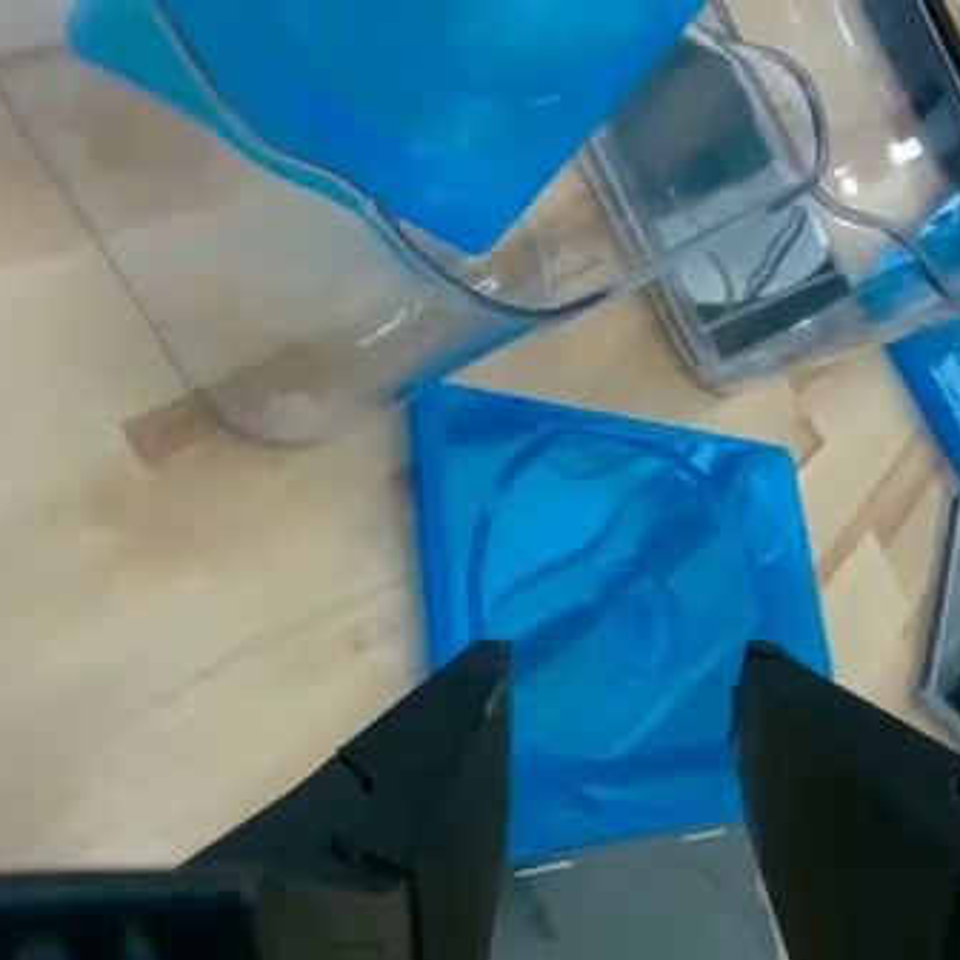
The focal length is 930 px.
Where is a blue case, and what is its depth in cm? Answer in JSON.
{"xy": [610, 527], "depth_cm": 31.5}
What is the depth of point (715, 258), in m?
0.354
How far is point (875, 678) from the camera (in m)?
0.392
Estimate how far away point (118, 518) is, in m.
0.219
